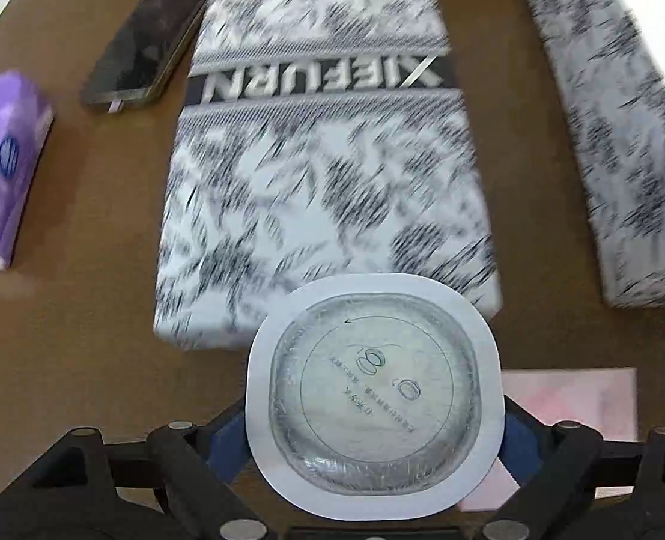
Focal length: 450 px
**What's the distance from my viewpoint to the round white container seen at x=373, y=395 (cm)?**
approx. 12.0 centimetres

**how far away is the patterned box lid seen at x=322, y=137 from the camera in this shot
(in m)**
approx. 0.221 metres

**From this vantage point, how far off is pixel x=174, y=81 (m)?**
approx. 0.292 metres

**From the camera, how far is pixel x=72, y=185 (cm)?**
approx. 26.9 centimetres

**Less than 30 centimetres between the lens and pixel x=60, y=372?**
yes

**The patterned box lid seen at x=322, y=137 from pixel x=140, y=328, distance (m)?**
approx. 0.144 metres

